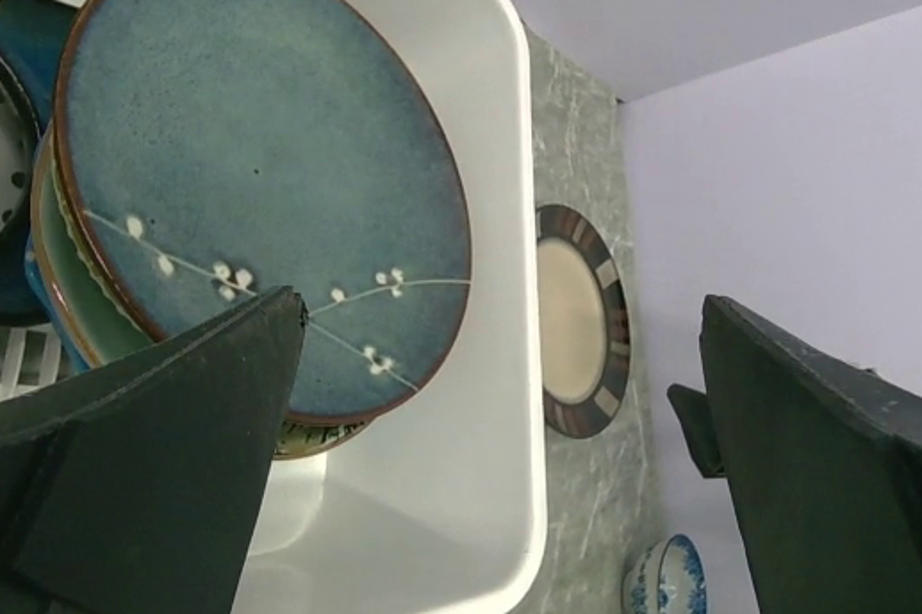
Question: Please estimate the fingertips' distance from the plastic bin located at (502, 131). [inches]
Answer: 11.1 in.

